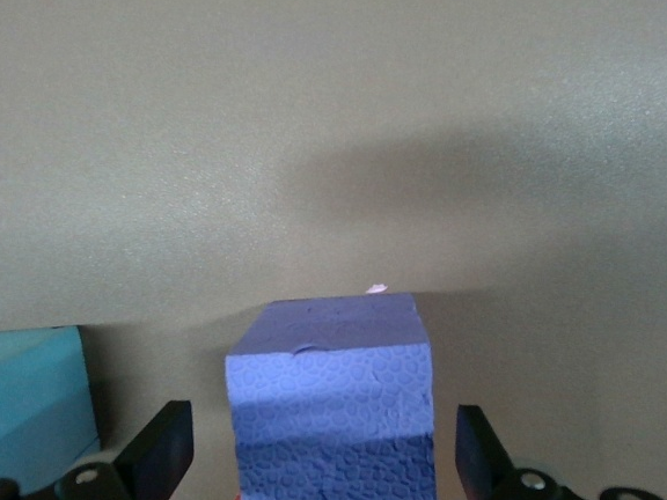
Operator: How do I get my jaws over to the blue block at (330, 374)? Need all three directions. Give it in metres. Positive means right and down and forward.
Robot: [0.004, -0.033, -0.035]
